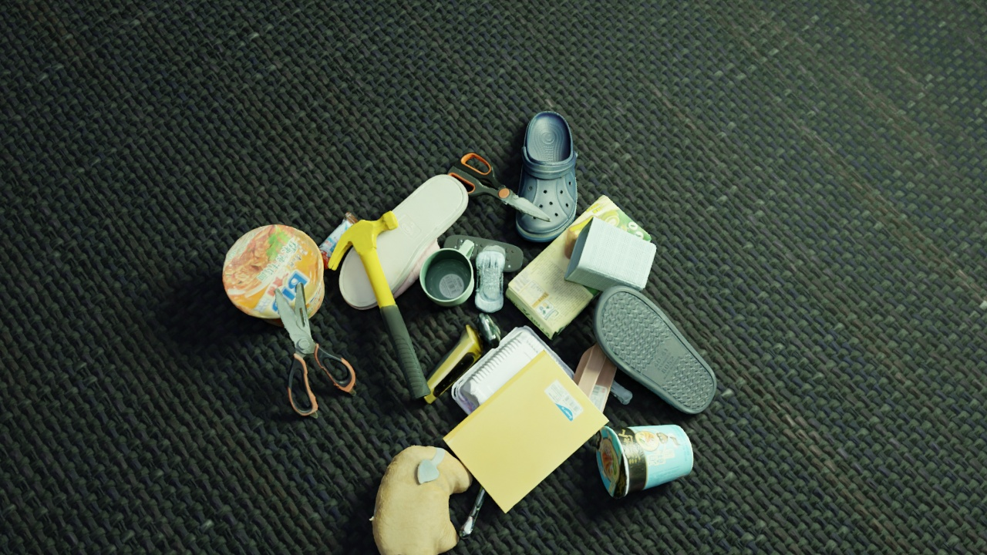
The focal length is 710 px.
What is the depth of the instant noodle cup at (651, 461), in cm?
107.6
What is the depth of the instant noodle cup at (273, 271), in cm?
111.7
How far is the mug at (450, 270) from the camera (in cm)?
113.5
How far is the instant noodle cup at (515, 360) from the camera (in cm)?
111.7
